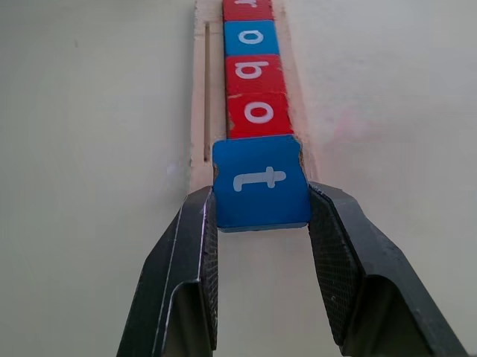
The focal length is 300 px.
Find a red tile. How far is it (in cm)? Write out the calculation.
Location: (237, 10)
Edges: (223, 10), (271, 10)
Size in pixels = 271 − 223 = 48 px
Physical size ≈ 3.1 cm
Depth = focal length × physical size / size in pixels = 300 × 3.1 / 48 = 19.4 cm
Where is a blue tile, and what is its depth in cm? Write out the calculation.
Location: (247, 37)
Edges: (225, 38), (276, 37)
Size in pixels = √((276 − 225)² + (38 − 37)²) = 51 px
Physical size ≈ 3.0 cm
Depth = focal length × physical size / size in pixels = 300 × 3.0 / 51 = 17.6 cm
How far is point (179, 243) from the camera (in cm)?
6.6
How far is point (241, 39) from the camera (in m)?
0.174
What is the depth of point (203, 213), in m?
0.077
